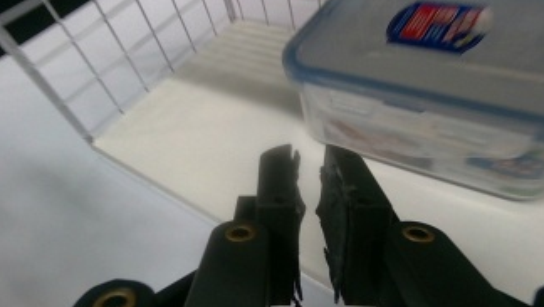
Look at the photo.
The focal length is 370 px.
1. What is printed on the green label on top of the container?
The label is blue and red, not green.
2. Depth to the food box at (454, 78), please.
I'd say 0.134 metres.
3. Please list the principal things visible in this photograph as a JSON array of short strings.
["clear plastic container with lid", "white shelf surface", "white wire rack", "black gripper fingers"]
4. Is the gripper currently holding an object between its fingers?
No, there is nothing held between the gripper's fingers.
